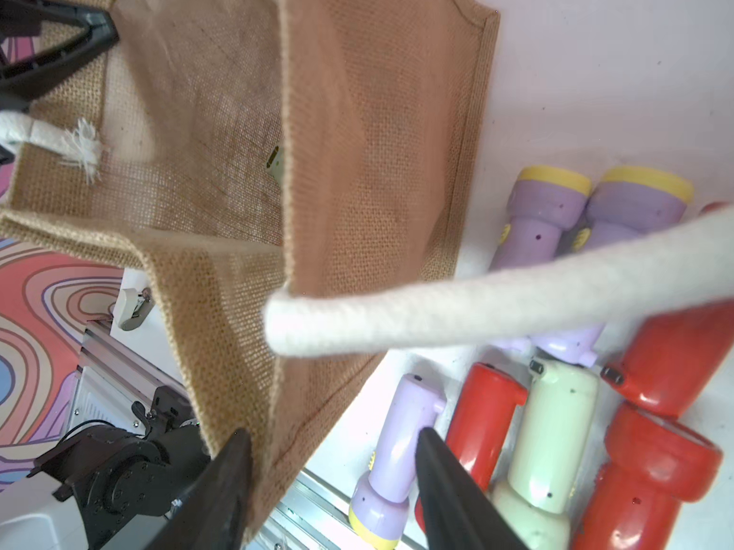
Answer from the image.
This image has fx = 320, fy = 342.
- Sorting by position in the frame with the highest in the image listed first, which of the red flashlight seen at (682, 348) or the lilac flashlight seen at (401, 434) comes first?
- The red flashlight.
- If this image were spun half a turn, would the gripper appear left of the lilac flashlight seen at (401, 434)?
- No.
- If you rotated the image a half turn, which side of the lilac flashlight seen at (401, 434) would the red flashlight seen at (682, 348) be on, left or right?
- Left.
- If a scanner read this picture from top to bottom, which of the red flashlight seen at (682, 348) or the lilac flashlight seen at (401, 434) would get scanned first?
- The red flashlight.
